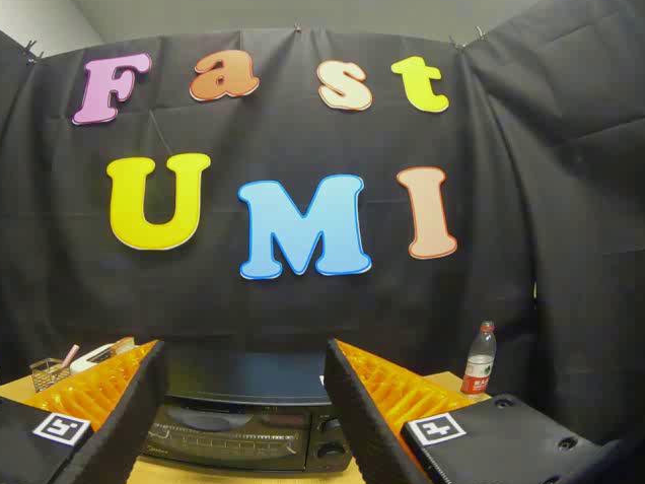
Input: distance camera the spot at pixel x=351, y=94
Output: The camera is 99.9 cm from the spot at pixel x=351, y=94.
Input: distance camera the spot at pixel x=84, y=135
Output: The camera is 79.1 cm from the spot at pixel x=84, y=135.
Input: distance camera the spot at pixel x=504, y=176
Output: The camera is 97.0 cm from the spot at pixel x=504, y=176.
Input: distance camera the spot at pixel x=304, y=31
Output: The camera is 103.0 cm from the spot at pixel x=304, y=31.
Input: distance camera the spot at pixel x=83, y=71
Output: The camera is 82.0 cm from the spot at pixel x=83, y=71.
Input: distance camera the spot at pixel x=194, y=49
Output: The camera is 92.5 cm from the spot at pixel x=194, y=49.
